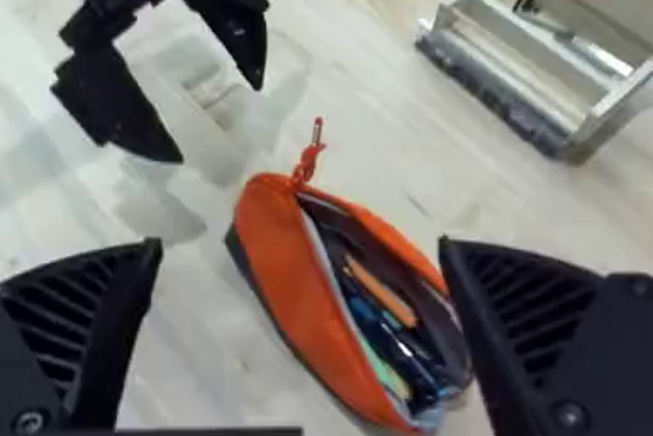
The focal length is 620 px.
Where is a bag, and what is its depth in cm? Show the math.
Location: (297, 260)
Opposite edges: (257, 173), (443, 409)
Size in the image = sqrt((443 - 257)^2 + (409 - 173)^2) = 300 px
True size: about 21.9 cm
Depth = focal length * true size / size in the image = 620 * 21.9 / 300 = 45.3 cm
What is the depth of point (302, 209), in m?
0.456
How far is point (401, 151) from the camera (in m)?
0.599
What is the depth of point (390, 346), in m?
0.469
